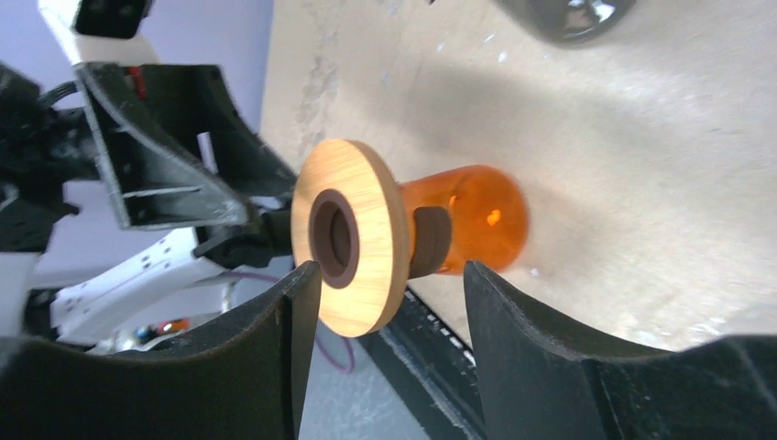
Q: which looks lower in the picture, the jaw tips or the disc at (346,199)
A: In the picture, the jaw tips appear lower than the disc at (346,199).
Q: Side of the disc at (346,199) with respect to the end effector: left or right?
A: Pretty sure it's left.
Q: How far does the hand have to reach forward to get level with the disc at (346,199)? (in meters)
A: Something like 0.073 m.
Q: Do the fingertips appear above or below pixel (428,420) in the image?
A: The fingertips appear above pixel (428,420) in the image.
